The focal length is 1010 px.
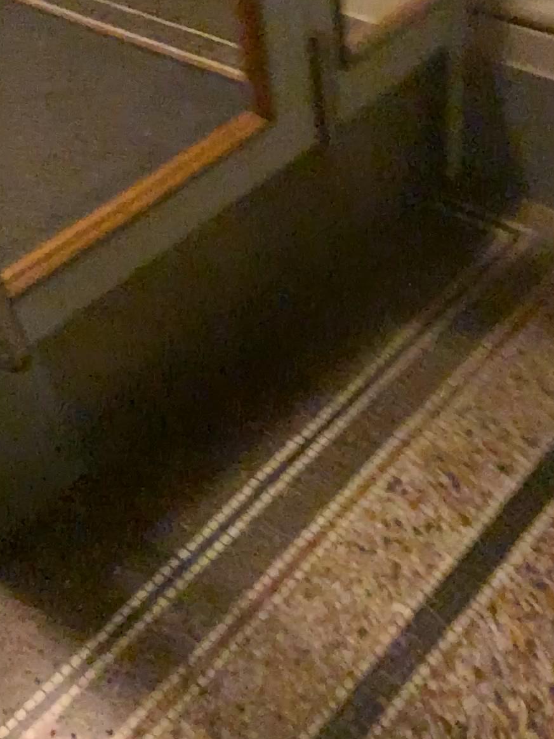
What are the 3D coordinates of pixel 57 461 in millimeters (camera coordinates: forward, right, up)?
(1674, -359, -150)

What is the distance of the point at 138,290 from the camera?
1.62 metres

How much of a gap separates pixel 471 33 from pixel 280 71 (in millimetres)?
488

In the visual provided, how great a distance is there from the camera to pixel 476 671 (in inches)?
55.1

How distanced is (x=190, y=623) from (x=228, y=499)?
8.5 inches

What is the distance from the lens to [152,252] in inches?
63.3

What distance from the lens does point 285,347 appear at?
1859mm

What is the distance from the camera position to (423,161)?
82.1 inches

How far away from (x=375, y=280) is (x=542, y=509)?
23.3 inches

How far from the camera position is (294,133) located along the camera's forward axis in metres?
1.75

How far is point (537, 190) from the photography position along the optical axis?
6.61 ft

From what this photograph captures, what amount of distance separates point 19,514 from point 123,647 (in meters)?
0.30

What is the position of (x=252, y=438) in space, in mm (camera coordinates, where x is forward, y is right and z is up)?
(1721, -42, -115)

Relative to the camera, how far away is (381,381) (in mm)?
1773

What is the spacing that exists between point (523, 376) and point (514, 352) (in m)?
0.06

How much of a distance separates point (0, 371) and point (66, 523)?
31cm

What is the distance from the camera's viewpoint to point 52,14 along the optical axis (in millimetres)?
2864

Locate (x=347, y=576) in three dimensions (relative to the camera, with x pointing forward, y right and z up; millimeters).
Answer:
(1520, 105, -305)
